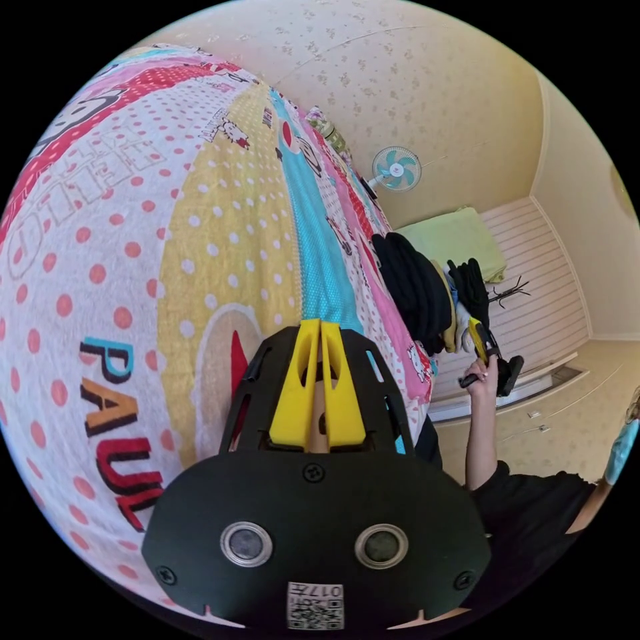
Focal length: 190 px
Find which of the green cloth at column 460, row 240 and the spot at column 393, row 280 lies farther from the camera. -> the green cloth at column 460, row 240
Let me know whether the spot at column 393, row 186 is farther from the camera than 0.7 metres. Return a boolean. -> true
